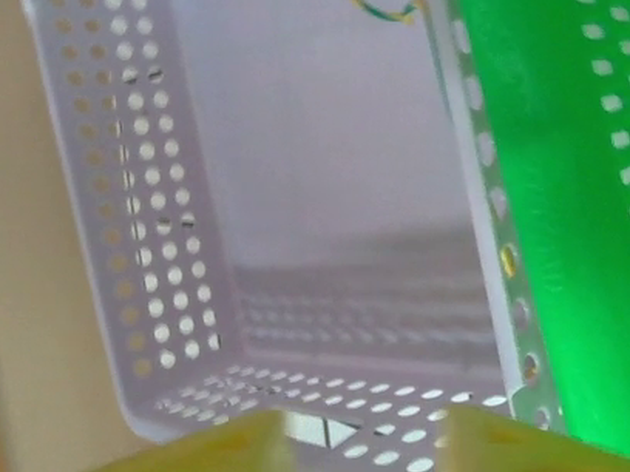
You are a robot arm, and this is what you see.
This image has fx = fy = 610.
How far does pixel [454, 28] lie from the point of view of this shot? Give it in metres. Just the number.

0.118

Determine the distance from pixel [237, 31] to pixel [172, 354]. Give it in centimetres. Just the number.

18.1

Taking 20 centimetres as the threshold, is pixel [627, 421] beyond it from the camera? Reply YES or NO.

NO

